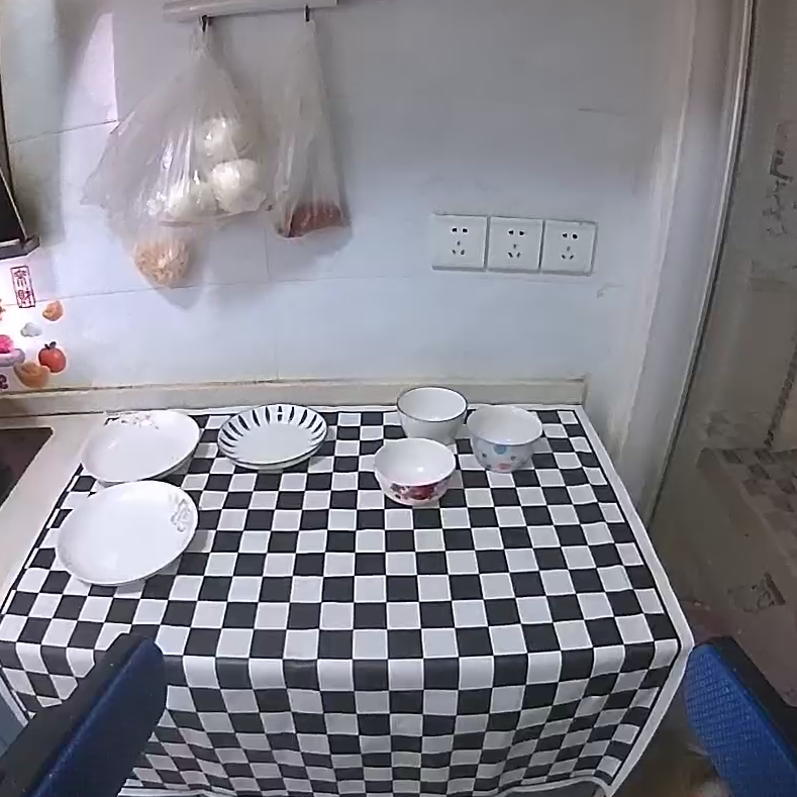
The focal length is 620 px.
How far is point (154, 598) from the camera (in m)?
0.66
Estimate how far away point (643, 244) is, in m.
0.84
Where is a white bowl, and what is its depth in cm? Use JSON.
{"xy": [415, 470], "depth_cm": 81.1}
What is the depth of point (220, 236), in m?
0.85
